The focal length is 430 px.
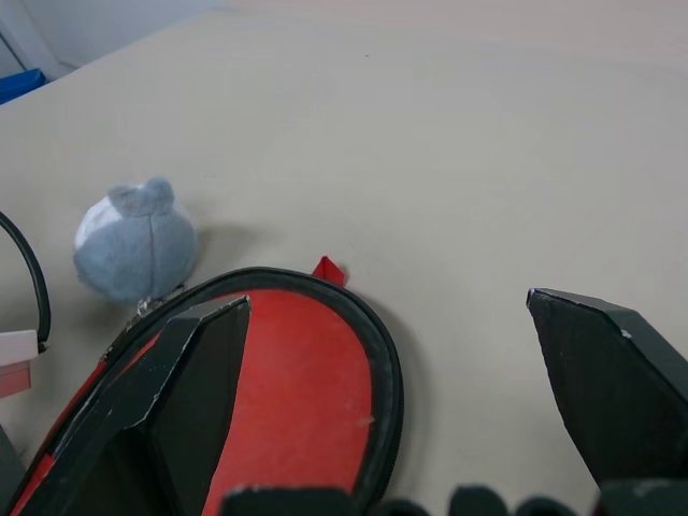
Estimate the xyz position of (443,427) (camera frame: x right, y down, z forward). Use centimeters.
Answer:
(5.3, 8.6, 21.5)

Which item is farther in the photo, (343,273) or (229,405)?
(343,273)

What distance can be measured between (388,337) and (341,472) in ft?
0.252

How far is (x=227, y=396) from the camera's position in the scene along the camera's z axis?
0.084 metres

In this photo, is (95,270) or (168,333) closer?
(168,333)

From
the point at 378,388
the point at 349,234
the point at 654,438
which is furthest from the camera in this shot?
the point at 349,234

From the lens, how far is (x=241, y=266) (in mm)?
312

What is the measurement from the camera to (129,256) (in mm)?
282

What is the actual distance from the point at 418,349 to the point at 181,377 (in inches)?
7.73

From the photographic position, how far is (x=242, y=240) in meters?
0.330

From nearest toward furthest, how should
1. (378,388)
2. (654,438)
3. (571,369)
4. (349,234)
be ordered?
(654,438)
(571,369)
(378,388)
(349,234)

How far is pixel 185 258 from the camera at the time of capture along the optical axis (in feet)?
1.008

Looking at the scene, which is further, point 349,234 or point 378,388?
point 349,234

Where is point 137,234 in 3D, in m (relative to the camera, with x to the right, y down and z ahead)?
(-0.136, -0.016, 0.286)

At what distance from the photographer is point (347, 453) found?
0.207 metres

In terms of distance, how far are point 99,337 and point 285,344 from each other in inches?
5.38

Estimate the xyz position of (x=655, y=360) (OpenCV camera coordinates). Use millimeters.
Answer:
(48, 16, 65)

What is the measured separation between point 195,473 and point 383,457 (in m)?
0.154

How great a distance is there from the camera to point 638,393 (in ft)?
0.216

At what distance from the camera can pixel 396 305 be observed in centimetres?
26.7

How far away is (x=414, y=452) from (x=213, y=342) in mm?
166

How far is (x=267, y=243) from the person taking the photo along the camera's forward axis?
323 mm

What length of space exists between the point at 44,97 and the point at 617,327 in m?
0.738
